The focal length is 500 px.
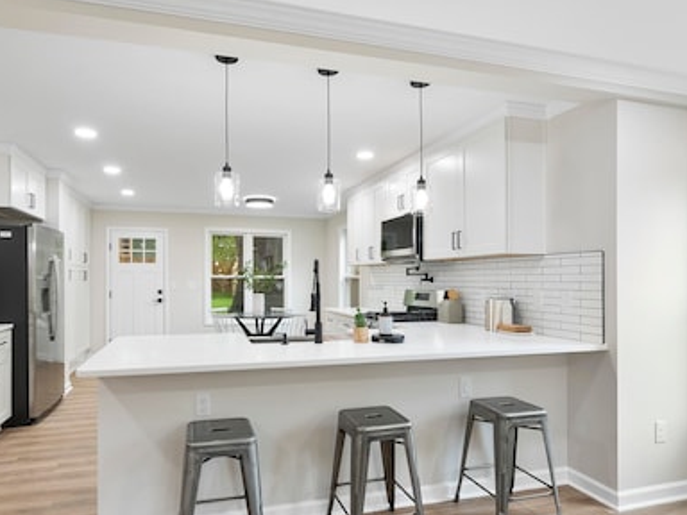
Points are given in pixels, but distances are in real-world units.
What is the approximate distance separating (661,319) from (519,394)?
884 millimetres

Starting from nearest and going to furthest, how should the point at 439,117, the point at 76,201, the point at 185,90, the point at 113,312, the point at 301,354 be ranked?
the point at 301,354 < the point at 185,90 < the point at 439,117 < the point at 76,201 < the point at 113,312

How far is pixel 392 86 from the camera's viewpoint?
3.04 meters

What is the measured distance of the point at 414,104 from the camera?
3.35m

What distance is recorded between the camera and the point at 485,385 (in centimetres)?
301

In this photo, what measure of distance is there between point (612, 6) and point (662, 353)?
1.91 meters

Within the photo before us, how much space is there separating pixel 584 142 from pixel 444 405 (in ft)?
5.80

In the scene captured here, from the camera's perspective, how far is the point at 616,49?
258 cm

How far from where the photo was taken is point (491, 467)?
3.05 metres

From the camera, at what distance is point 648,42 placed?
2.51 metres

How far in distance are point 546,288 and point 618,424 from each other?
36.4 inches

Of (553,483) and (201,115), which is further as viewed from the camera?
(201,115)

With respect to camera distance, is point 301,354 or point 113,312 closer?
point 301,354

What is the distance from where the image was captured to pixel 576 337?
124 inches

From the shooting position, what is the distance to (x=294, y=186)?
19.8 ft

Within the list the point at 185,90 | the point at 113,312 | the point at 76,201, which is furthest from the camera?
the point at 113,312

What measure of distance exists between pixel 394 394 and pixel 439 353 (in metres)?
0.42

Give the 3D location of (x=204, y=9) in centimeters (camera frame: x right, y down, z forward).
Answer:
(-55, -98, 197)

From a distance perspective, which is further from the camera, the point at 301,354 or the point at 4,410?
the point at 4,410

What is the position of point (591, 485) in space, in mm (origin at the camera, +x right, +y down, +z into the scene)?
(1431, 1334, 3018)

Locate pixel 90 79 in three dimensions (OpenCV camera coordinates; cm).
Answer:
(-146, -102, 279)

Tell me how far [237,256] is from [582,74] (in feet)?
20.1

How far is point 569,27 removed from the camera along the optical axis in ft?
7.70
